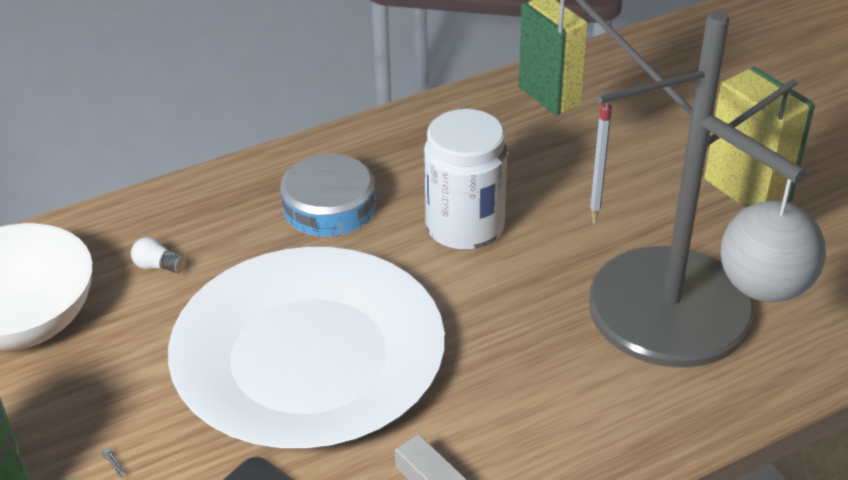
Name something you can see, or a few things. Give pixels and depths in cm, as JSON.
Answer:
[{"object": "bolt", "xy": [113, 461], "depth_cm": 93.1}, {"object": "can", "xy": [328, 195], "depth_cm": 111.3}]

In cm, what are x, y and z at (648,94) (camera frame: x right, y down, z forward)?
(23.0, -14.9, 128.1)

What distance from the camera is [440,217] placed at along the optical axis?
1086 mm

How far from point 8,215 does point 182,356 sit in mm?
1533

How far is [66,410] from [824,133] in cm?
75.6

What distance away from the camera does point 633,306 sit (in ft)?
3.392

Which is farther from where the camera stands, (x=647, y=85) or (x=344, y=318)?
(x=344, y=318)

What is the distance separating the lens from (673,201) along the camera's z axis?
1154 millimetres

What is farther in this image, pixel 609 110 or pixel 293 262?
pixel 293 262

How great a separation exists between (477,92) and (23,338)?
0.531m

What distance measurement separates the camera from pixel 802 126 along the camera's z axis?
1.003 meters

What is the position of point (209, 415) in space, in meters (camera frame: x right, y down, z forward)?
(-0.162, 0.133, 0.946)

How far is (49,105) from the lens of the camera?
2.661 m

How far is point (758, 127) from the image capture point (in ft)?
3.291

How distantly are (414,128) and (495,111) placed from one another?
8.6cm

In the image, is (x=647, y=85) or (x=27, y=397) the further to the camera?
(x=27, y=397)

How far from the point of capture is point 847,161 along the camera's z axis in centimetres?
119.5

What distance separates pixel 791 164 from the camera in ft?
2.809
